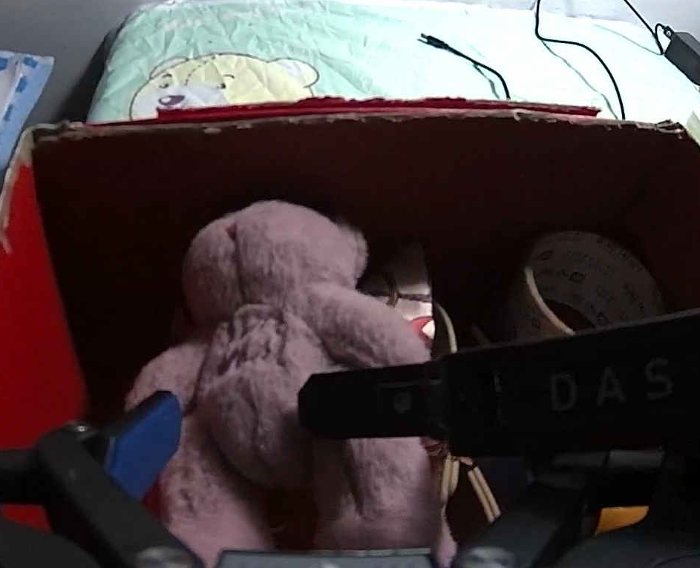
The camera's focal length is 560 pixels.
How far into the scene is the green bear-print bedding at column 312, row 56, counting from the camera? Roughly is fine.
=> About 460 mm
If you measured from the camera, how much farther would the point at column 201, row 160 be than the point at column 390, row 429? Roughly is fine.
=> About 68 mm
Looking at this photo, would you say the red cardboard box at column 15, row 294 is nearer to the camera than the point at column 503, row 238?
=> Yes
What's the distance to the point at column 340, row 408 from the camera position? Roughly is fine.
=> About 136 mm
